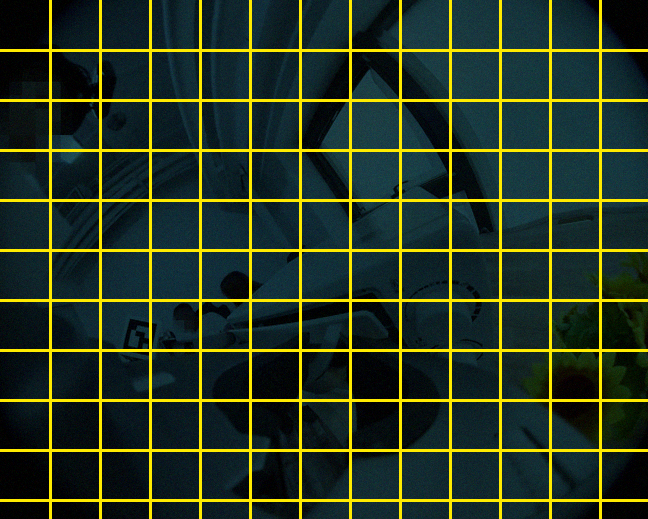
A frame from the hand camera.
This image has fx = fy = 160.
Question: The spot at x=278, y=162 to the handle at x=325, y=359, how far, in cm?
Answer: 141.6

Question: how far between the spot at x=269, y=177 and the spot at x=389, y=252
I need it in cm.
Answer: 173.1

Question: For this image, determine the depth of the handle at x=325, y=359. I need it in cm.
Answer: 9.9

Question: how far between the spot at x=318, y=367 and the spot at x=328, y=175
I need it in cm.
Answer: 136.9

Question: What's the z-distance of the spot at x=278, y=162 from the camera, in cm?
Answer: 115.4

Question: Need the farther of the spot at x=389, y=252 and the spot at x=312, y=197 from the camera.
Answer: spot at x=312, y=197

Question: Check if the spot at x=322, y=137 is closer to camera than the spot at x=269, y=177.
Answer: Yep.

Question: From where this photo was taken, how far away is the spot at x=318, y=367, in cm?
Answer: 9.9

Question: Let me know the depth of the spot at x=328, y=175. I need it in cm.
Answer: 122.1

